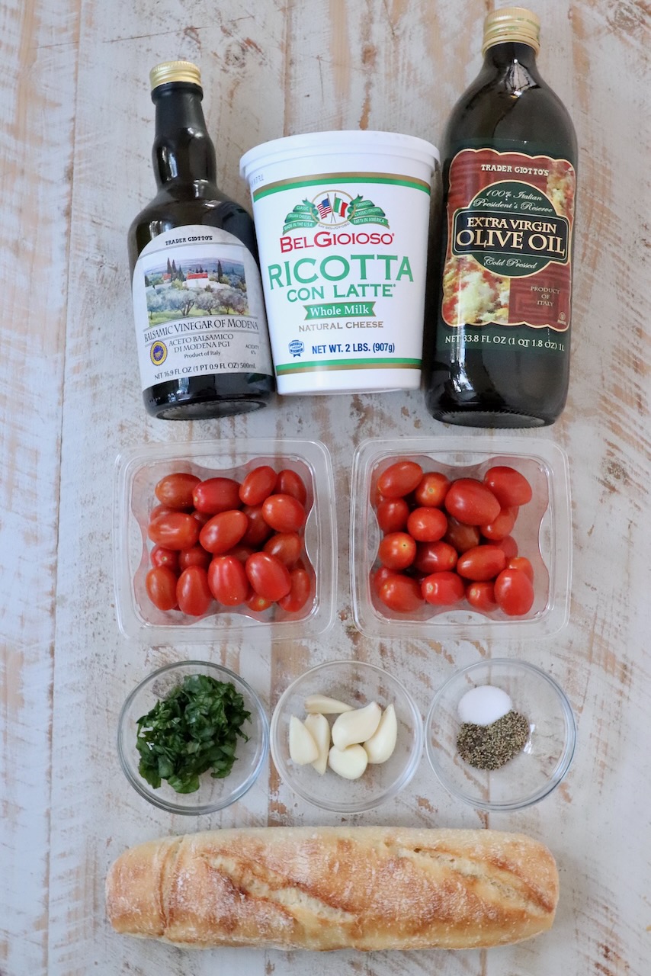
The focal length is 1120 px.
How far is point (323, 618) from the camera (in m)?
0.720
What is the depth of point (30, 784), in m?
0.729
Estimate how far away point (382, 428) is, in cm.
73.1
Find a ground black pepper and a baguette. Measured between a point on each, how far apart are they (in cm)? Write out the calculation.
Ground black pepper: at (493, 741), depth ≈ 71.3 cm
Baguette: at (337, 889), depth ≈ 66.6 cm
Difference in the image plane ≈ 12.7 cm
Depth difference = 71.3 - 66.6 = 4.7 cm
Straight-line distance = √(difference in the image plane² + depth difference²) = √(12.7² + 4.7²) = 13.5 cm
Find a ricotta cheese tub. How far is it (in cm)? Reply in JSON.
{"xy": [344, 258], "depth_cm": 64.4}
